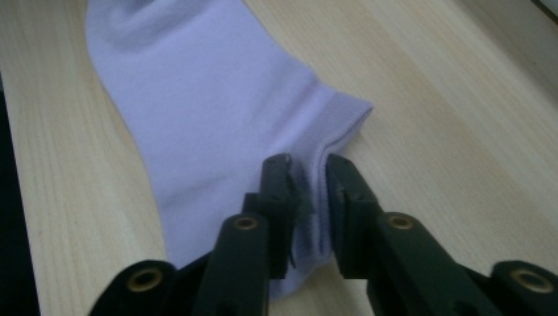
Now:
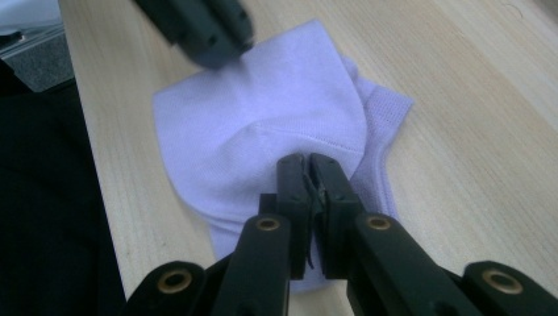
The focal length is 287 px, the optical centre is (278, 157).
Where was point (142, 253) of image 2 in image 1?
[54, 233]
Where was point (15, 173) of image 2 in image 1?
out of view
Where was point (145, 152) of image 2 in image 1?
[64, 136]
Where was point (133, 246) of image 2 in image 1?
[46, 227]
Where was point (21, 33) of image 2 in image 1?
out of view
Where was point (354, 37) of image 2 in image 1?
[271, 23]
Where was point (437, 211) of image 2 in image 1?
hidden
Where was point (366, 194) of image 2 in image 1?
hidden
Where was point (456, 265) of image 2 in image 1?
hidden
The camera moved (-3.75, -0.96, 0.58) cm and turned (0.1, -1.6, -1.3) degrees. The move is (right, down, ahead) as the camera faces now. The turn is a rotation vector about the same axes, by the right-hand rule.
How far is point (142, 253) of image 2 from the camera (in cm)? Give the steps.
Same point in image 1: (54, 233)
Lens distortion: small
With the camera's turn undone = (54, 233) rotated by (-0.1, 1.6, 1.3) degrees = (65, 227)
Disparity in x = 65 - 142 = -77 px
Pixels from centre = 65 - 278 = -213 px
Depth = (focal length * move right - pixels from centre * move ahead) / disparity = (287 * (-3.75) - (-213) * 0.58) / (-77) = (-1076.25 - (-123.54)) / (-77) = -952.71 / (-77) = 12.4 cm
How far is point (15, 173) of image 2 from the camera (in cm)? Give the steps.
Same point in image 1: out of view, so can't triangulate
Depth ~ 21.4 cm
